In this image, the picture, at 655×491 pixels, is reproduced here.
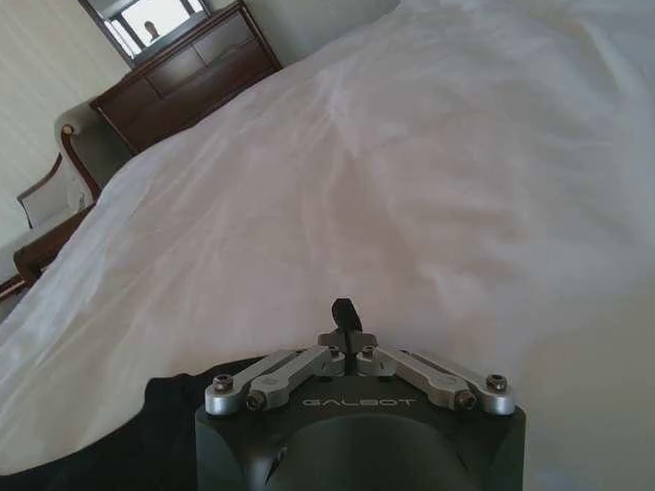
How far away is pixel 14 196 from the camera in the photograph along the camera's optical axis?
3.217 m

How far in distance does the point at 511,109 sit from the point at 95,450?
1.349 feet

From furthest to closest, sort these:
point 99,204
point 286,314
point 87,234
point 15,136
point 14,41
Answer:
point 15,136 → point 14,41 → point 99,204 → point 87,234 → point 286,314

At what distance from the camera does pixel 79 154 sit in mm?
2458

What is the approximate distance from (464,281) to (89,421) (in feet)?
0.972

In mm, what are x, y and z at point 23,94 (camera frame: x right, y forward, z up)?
(-2168, 2880, 1081)

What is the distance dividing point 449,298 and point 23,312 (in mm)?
729

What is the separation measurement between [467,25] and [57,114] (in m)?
3.313

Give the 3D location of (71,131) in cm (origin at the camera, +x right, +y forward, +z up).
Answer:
(-149.4, 235.9, 66.5)

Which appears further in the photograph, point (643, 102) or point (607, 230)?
point (643, 102)

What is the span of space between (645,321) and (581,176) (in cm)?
11.2

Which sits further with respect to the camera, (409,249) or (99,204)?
(99,204)

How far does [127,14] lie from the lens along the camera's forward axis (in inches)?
106.02

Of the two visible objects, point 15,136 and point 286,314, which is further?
point 15,136

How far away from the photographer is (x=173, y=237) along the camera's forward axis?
1.751ft

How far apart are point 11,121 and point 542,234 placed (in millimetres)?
3758

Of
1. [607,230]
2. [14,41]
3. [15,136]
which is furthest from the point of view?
[15,136]

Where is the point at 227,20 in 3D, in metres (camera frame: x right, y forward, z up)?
(-0.592, 2.414, 1.341)

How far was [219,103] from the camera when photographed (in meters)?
2.634

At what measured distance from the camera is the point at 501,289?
228 millimetres

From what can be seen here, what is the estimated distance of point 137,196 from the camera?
79.9 centimetres

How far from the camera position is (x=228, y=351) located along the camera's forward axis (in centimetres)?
29.6

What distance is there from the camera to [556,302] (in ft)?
0.671
